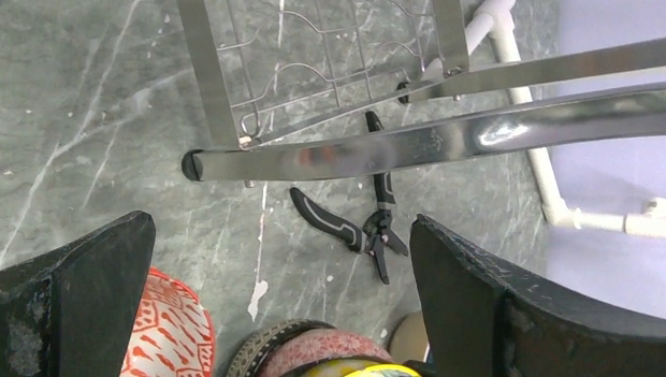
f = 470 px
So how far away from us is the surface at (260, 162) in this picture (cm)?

27.3 centimetres

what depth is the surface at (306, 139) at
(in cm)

41.3 centimetres

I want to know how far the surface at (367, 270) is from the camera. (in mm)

478 millimetres

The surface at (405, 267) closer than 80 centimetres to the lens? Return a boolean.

true

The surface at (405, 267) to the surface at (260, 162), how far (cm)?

29.6 centimetres

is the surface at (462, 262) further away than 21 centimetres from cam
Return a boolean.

false

